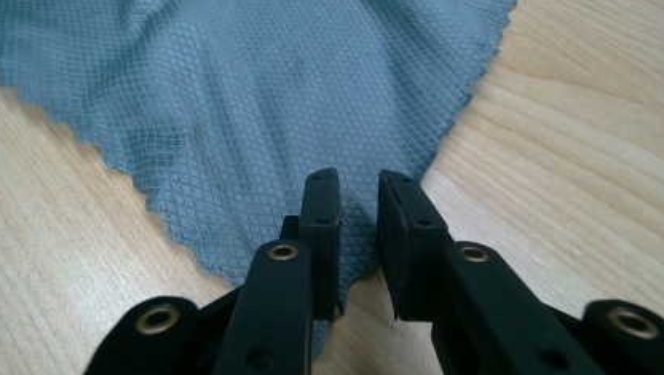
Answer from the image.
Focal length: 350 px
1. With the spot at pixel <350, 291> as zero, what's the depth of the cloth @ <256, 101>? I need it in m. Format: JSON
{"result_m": 0.031}
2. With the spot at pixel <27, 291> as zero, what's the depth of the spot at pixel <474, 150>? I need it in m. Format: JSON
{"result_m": 0.027}
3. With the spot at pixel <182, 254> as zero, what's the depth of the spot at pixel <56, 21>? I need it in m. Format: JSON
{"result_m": 0.040}
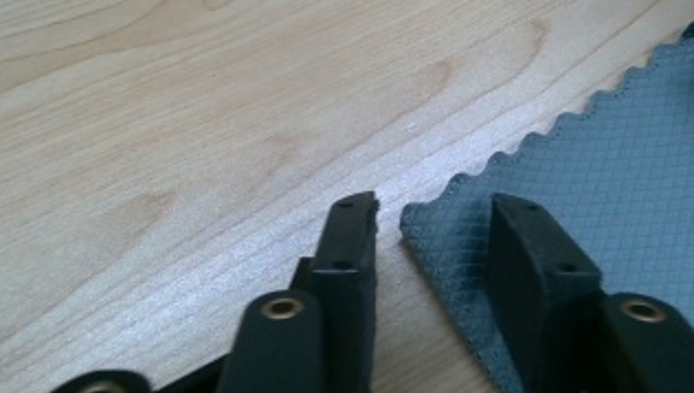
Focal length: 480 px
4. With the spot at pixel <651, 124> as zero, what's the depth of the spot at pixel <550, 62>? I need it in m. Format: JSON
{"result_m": 0.025}
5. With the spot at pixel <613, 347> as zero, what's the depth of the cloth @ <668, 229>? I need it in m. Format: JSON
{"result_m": 0.037}
